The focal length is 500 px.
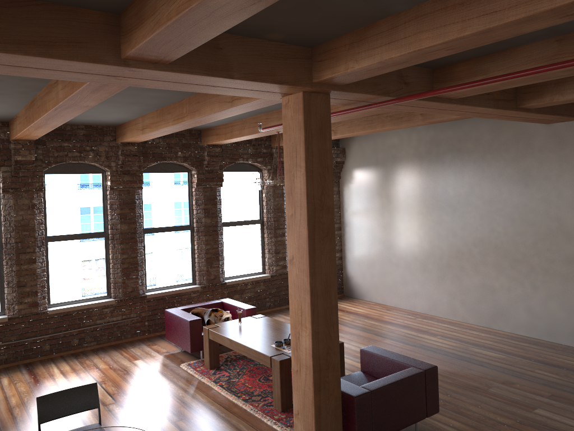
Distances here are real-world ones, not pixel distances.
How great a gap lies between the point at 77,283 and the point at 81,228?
2.75 ft

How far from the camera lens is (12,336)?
272 inches

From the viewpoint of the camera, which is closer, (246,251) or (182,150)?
(182,150)

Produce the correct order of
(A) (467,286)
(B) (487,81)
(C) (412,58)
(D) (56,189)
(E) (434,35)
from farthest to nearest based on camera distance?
(A) (467,286) > (D) (56,189) > (B) (487,81) > (C) (412,58) > (E) (434,35)

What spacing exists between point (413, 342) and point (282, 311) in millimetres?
2892

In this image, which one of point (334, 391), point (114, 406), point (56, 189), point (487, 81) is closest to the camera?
point (487, 81)

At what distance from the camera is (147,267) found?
27.0 ft

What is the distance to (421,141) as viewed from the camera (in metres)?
8.78

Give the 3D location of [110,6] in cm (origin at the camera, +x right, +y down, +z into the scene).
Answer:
(-100, -106, 283)

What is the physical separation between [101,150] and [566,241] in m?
6.88

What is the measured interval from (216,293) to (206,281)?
0.31 meters

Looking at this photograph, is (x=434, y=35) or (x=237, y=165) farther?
(x=237, y=165)

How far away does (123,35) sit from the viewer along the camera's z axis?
290 cm

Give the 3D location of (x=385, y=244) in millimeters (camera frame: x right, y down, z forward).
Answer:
(1894, 998, 9560)

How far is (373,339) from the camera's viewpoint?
7.49m

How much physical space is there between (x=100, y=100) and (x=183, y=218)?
4.63m

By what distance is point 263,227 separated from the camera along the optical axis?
31.4ft

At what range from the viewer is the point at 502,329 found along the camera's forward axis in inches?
301

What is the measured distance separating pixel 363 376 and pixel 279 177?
2.76m

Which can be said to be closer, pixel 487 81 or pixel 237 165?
pixel 487 81

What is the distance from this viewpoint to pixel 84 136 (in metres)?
7.49

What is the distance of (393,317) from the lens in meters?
8.68

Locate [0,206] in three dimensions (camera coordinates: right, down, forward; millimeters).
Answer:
(-4038, 193, 6994)
